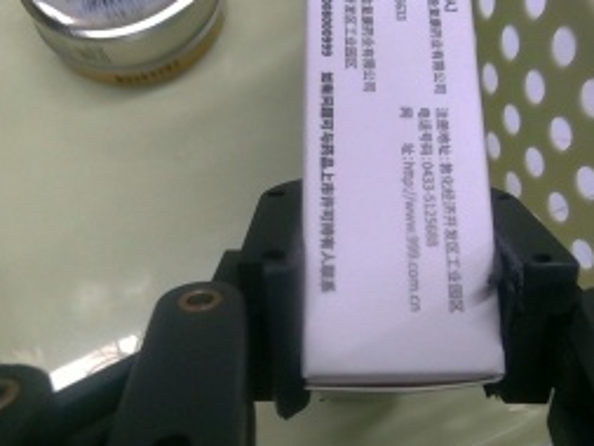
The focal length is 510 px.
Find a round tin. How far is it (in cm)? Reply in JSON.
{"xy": [130, 36], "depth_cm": 17.1}
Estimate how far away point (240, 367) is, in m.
0.066
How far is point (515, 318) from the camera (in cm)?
8.3
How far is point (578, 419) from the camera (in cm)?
7.9
